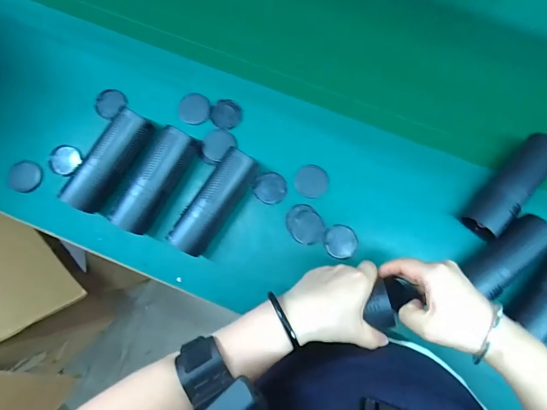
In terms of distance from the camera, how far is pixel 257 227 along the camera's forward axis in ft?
1.720

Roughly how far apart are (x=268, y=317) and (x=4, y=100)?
615 mm

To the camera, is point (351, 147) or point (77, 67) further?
point (77, 67)

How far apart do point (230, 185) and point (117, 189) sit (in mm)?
188

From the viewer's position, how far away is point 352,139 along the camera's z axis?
54.5 centimetres

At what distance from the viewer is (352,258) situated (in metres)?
0.492

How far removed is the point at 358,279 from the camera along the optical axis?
1.097 feet

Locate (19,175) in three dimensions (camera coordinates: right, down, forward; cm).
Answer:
(-40.8, -4.7, 58.2)

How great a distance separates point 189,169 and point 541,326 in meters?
0.538

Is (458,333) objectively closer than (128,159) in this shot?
Yes

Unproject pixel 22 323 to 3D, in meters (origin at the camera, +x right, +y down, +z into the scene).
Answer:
(-0.395, 0.188, 0.570)

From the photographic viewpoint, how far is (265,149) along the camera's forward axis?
54.6 centimetres

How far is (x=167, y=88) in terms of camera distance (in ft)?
1.883

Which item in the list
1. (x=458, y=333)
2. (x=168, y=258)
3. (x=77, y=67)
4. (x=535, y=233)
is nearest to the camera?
(x=458, y=333)

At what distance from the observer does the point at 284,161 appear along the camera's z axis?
0.540 metres

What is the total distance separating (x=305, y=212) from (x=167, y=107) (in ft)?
0.930

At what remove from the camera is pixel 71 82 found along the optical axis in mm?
603

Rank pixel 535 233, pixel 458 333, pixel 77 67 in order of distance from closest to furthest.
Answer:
1. pixel 458 333
2. pixel 535 233
3. pixel 77 67

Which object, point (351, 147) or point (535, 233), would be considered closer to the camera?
point (535, 233)

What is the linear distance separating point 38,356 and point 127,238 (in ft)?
1.086

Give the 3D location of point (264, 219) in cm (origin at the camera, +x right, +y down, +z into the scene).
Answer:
(-1.3, 2.3, 52.3)

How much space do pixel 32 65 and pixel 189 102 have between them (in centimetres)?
29.3

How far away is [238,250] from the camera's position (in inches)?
20.59
